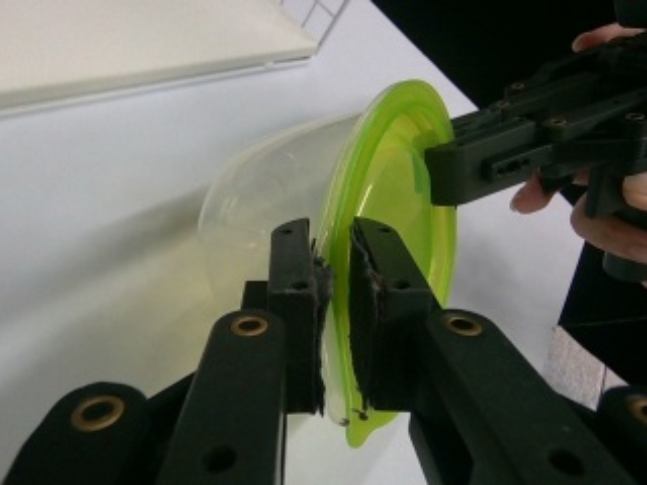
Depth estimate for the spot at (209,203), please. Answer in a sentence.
The camera is 20.4 centimeters from the spot at (209,203).
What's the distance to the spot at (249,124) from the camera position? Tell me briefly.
26.3 centimeters.
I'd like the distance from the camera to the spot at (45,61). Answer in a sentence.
It's about 18.6 centimeters away.
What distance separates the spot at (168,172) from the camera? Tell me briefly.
Roughly 20.8 centimeters.
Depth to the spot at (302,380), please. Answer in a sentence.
It's about 7.9 centimeters away.
